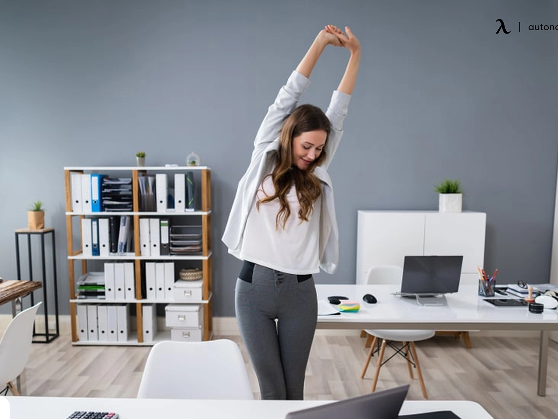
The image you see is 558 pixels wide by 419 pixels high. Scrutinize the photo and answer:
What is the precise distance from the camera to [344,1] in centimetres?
393

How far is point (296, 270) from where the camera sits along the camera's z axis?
1639 millimetres

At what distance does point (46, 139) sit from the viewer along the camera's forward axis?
13.2 ft

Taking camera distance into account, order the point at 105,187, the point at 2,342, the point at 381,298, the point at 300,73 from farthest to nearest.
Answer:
the point at 105,187, the point at 381,298, the point at 2,342, the point at 300,73

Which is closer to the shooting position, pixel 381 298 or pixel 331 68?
pixel 381 298

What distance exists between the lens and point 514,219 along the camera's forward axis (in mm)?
4144

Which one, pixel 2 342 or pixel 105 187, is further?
pixel 105 187

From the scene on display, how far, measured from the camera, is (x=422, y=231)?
12.3ft

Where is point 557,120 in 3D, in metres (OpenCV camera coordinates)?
(2.72, -0.87, 4.06)

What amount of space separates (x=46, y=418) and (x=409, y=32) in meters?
4.10

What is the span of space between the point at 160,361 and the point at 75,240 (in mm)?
3018

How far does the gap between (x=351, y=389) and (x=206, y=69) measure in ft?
10.2

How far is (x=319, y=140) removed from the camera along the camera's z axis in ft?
5.26

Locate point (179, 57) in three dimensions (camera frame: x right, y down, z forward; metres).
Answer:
(-0.97, -1.48, 3.98)

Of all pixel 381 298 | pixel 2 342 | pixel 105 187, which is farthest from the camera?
pixel 105 187

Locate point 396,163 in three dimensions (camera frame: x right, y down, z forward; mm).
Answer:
(1163, -459, 4082)

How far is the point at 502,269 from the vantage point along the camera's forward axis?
419 centimetres

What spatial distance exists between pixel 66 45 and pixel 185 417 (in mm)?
3963

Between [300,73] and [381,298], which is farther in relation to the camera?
[381,298]

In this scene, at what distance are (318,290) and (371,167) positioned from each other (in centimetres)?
176

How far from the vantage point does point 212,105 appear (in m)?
4.02

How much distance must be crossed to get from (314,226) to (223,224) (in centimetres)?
249

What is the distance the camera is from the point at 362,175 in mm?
4095
